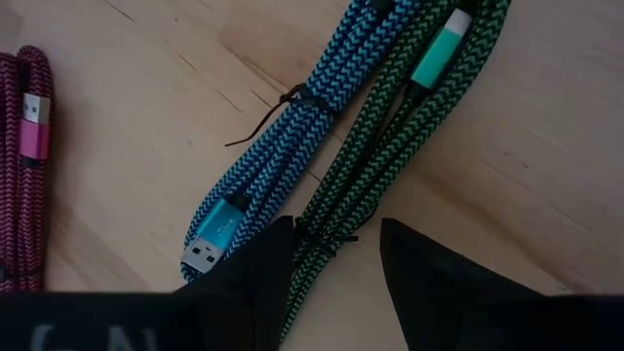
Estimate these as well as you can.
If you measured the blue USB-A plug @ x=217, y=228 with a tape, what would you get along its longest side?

3.3cm

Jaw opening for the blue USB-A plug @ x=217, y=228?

1.3cm

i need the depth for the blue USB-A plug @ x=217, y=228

12.1cm

